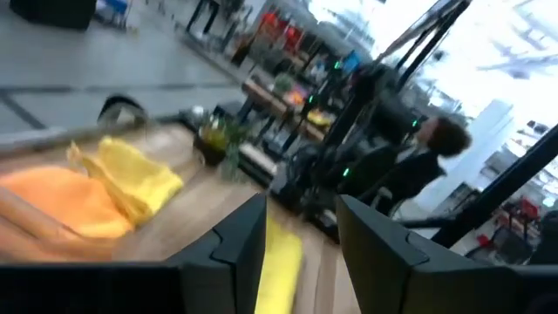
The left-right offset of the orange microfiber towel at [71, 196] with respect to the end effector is 25.9 centimetres to the left.
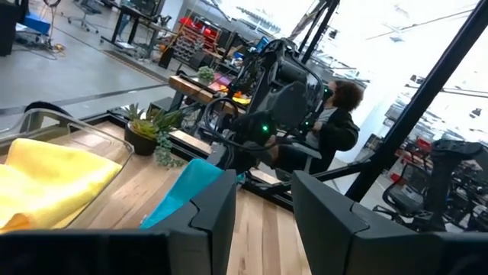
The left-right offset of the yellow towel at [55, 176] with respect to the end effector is 27.5 centimetres to the left.
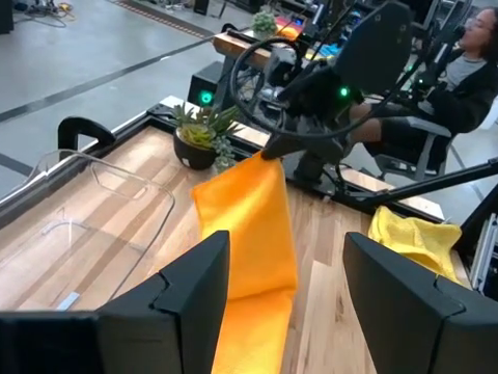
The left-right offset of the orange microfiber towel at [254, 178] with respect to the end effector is 2.0 centimetres to the left.
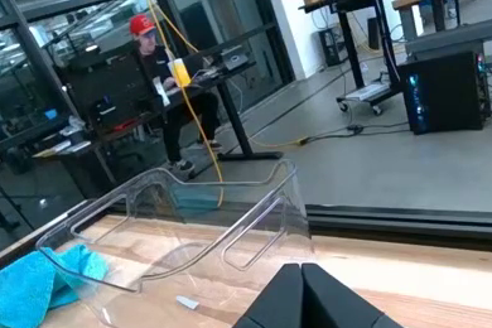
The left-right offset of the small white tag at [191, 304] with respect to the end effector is 8.5 centimetres to the left.
